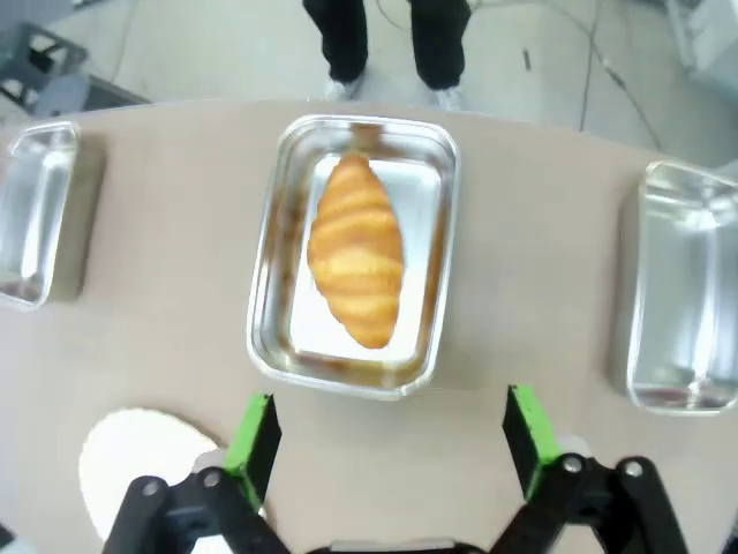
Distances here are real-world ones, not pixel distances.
measured distance the point at (499, 98) to the point at (269, 217): 118 cm.
more remote of the point at (573, 510) and the point at (436, 141): The point at (436, 141).
Distance (the point at (699, 87), the point at (67, 162)): 187 cm.
the point at (699, 87) camera distance: 110 cm.
